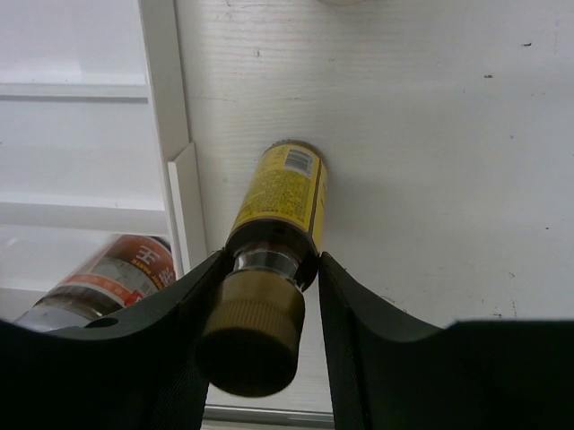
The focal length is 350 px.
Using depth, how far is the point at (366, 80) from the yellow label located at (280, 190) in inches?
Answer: approximately 3.6 inches
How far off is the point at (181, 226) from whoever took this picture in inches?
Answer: approximately 8.0 inches
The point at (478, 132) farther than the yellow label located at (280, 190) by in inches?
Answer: approximately 1.9 inches
